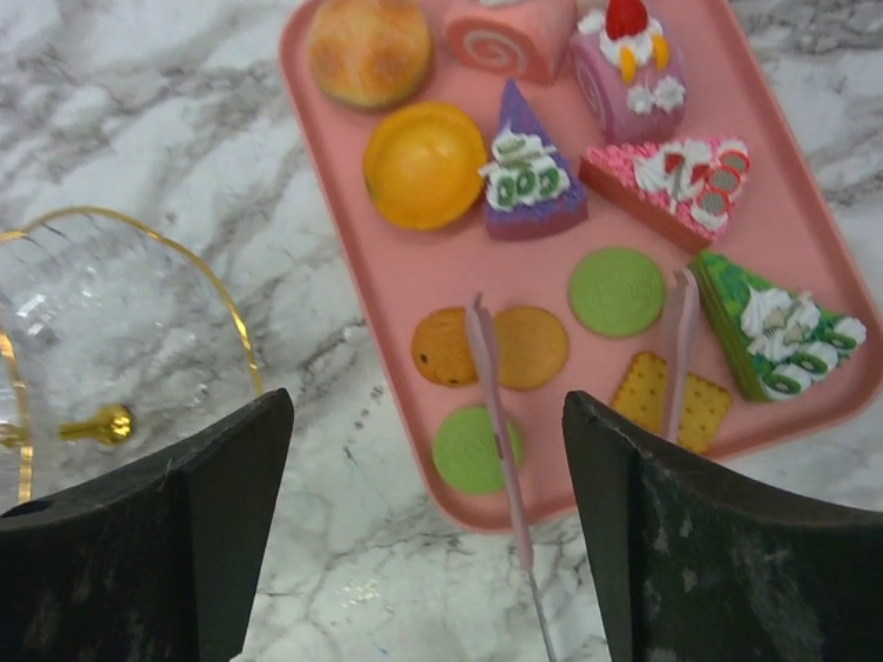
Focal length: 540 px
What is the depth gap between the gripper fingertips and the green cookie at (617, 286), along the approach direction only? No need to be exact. 11 centimetres
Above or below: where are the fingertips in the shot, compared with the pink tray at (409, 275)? below
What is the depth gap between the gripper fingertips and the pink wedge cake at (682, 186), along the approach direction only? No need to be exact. 11 centimetres
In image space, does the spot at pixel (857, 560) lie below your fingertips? yes
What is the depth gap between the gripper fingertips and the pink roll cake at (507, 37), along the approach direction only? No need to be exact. 19 centimetres
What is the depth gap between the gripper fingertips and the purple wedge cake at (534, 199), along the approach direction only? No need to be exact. 12 centimetres
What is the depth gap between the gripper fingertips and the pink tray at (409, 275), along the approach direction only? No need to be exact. 13 centimetres
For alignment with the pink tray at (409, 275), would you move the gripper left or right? left
